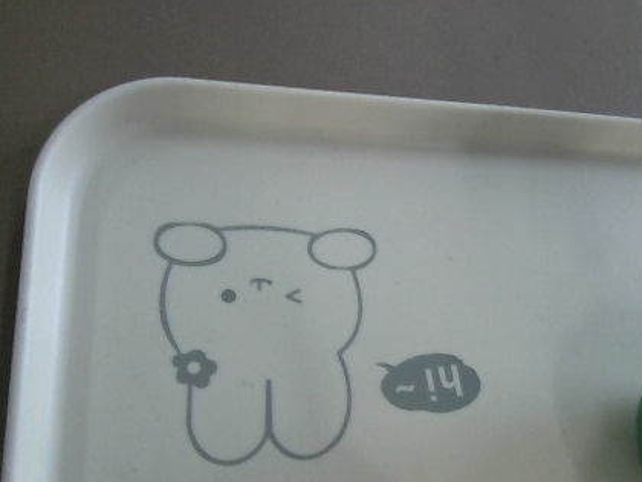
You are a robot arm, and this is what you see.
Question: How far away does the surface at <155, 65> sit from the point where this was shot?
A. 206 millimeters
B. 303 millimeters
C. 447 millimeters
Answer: A

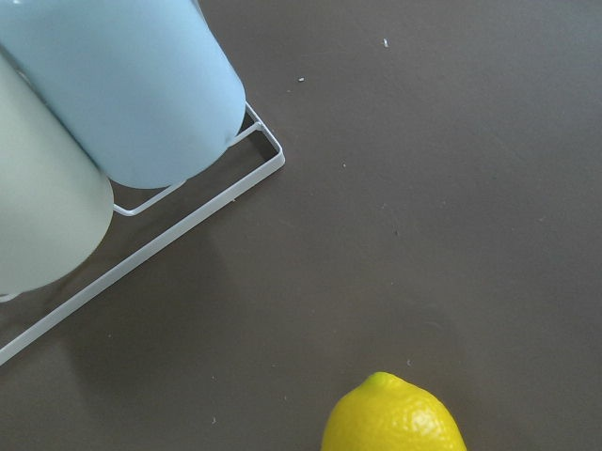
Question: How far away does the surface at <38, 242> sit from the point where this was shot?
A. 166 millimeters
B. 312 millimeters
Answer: A

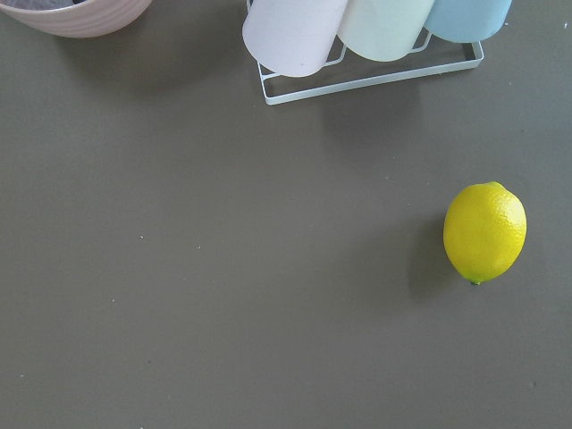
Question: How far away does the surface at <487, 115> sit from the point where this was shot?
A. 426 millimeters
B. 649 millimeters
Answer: A

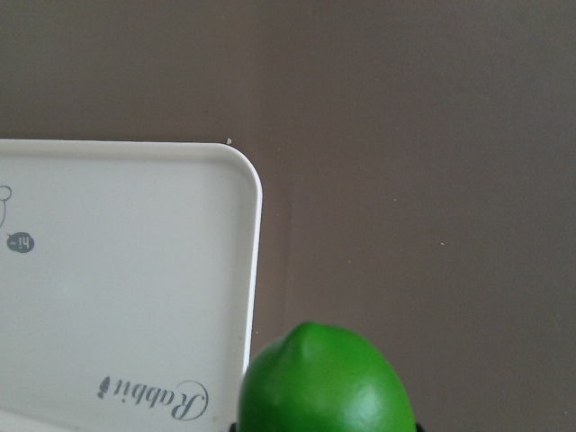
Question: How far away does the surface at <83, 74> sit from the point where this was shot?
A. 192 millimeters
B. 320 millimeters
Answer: B

